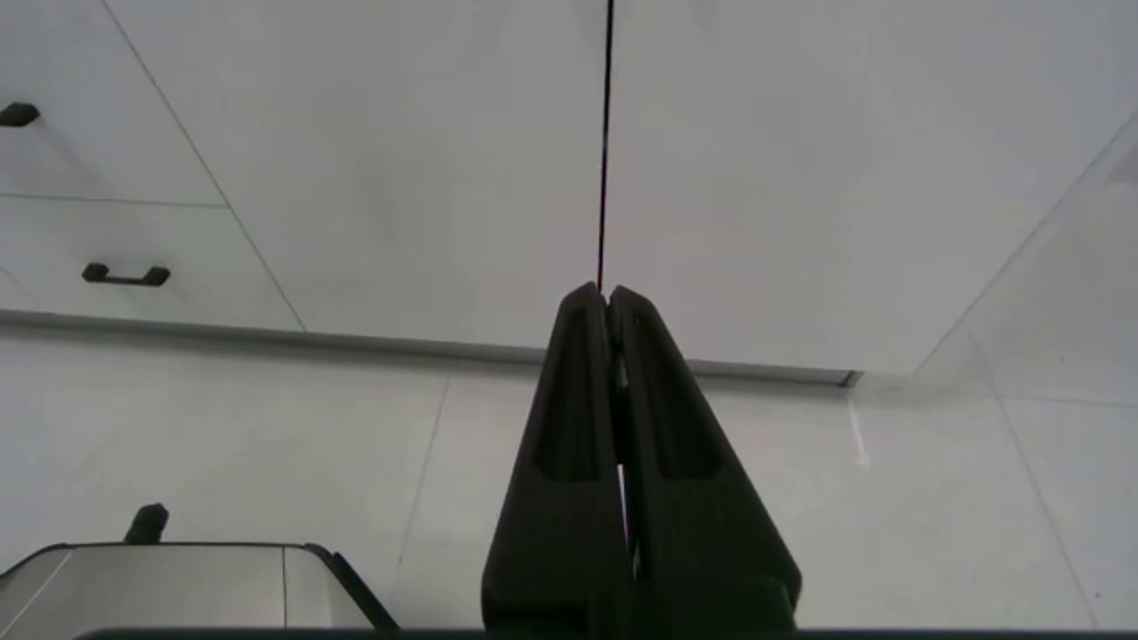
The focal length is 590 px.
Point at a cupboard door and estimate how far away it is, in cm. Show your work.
Position in the image: (801, 160)
Opposite edges: (612, 186), (1069, 186)
Apparent span = 1069 - 612 = 457 px
True span ≈ 35.1 cm
Depth = focal length * true span / apparent span = 590 * 35.1 / 457 = 45.3 cm
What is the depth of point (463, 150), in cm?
48.5
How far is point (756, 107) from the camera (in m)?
0.423
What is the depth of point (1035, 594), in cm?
62.5
